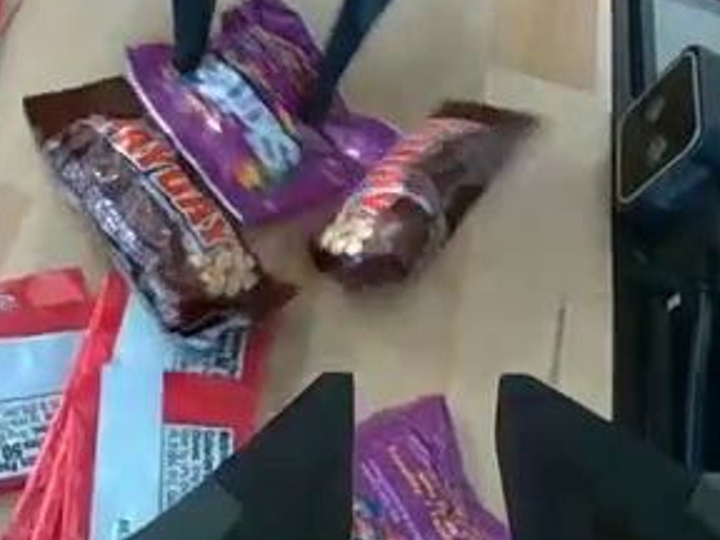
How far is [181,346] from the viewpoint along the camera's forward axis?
0.223m

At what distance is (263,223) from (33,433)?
0.303 feet

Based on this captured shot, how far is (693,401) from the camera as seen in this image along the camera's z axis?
0.253 m

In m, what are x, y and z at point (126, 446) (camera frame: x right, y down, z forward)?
(-0.058, 0.044, 0.201)

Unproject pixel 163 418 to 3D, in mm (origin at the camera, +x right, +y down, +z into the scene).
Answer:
(-51, 38, 209)

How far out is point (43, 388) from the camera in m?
0.209

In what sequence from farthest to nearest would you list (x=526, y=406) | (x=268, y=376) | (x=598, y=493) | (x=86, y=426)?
1. (x=268, y=376)
2. (x=86, y=426)
3. (x=526, y=406)
4. (x=598, y=493)

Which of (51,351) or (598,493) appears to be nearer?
(598,493)

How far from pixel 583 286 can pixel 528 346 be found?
0.112ft

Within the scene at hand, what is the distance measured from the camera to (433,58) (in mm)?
311

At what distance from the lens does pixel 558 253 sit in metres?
0.279

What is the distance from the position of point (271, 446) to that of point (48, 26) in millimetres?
237

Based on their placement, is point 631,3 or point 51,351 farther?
point 631,3

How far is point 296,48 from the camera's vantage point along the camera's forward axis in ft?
0.932

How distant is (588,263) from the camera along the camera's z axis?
281mm

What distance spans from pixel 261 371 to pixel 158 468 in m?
0.042

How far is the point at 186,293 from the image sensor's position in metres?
0.220

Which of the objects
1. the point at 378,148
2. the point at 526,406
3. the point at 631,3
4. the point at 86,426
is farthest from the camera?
the point at 631,3

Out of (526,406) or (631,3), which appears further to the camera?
(631,3)

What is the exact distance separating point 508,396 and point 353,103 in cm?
20.3

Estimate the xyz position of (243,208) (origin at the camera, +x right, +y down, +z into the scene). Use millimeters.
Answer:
(-37, -19, 254)

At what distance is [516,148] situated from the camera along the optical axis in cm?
29.7

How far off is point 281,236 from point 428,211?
4.7 centimetres
